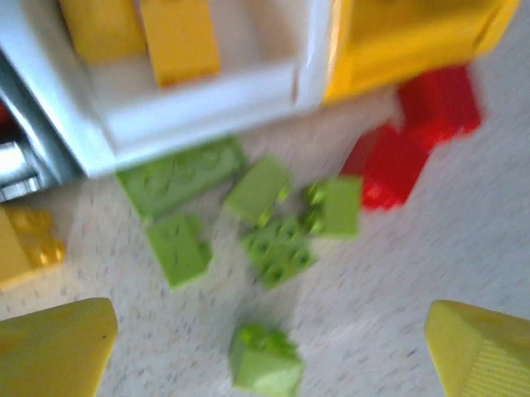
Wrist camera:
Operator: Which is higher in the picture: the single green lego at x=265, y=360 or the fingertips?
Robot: The fingertips.
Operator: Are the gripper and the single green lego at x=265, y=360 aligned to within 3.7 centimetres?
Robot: No.
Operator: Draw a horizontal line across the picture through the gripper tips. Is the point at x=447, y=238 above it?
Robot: Yes.
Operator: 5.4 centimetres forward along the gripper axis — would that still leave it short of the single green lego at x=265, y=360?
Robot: No.
